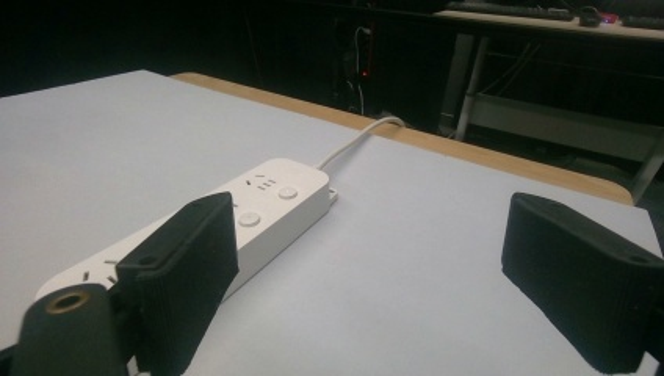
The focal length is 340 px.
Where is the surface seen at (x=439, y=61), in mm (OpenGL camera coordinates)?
(549, 644, -1714)

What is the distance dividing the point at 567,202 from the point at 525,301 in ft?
0.530

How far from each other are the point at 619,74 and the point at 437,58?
2.462 feet

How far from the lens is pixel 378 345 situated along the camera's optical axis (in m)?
0.198

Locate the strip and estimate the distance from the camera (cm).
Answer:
(259, 204), 25.7 cm

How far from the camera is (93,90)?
0.547m

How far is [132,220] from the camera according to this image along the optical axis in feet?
0.918

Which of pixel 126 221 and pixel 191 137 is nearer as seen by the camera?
pixel 126 221

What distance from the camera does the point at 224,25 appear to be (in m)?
1.329

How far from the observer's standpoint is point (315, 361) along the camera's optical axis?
0.189m

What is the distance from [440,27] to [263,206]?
0.988 metres

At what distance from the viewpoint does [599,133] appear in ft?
4.660

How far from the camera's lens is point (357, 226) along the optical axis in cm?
28.9

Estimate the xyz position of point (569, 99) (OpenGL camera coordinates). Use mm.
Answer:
(1084, 408, -1532)

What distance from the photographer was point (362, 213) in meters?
0.305

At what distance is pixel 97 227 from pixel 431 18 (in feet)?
3.425

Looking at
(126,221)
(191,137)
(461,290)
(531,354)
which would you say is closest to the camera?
(531,354)

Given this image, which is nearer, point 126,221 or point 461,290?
point 461,290
